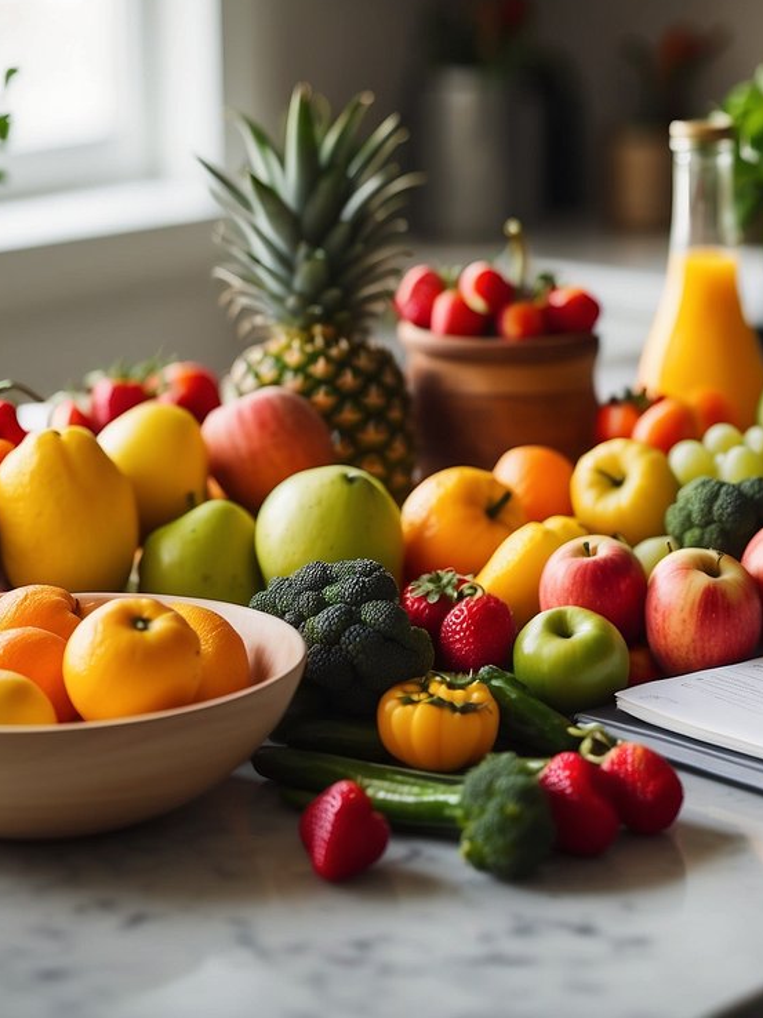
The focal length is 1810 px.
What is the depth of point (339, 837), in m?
0.969
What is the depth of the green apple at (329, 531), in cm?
131.4
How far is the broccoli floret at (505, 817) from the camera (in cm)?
96.5
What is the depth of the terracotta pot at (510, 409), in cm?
161.4
